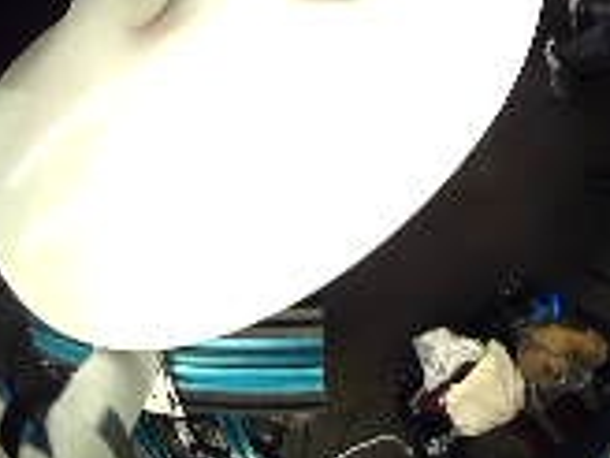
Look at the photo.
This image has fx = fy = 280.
which one closer to camera, point [567, 318] or point [291, 441]? Use a full sentence. Comparing point [567, 318] with point [291, 441], the nearer to the camera is point [567, 318].
distance camera point [537, 229]
(in metres) Use a full sentence. Looking through the camera, point [537, 229] is about 0.950m away.
Straight-line distance, point [332, 407] to point [567, 318] (metres)? Use a full sentence. distance from point [332, 407] to point [567, 318] is roughly 1.100m
Measure point [291, 441] to point [537, 229], straight line. (in metres) Use a full sentence. Point [291, 441] and point [537, 229] are 1.568m apart.
Which is nearer to the camera, would you say: point [474, 452] or point [314, 83]? Use a full sentence. Of the two, point [474, 452] and point [314, 83], the one nearest the camera is point [314, 83].
